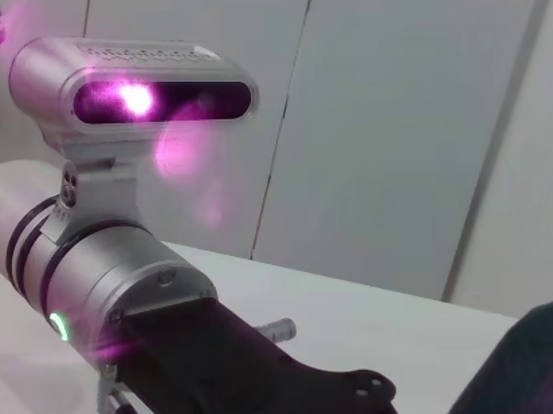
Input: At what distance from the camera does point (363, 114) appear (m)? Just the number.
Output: 1.22
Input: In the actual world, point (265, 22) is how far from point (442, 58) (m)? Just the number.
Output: 0.27
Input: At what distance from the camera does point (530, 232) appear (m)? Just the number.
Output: 1.09
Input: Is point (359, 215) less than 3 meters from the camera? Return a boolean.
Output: true
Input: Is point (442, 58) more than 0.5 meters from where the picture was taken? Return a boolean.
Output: true
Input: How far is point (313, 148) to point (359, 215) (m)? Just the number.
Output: 0.13
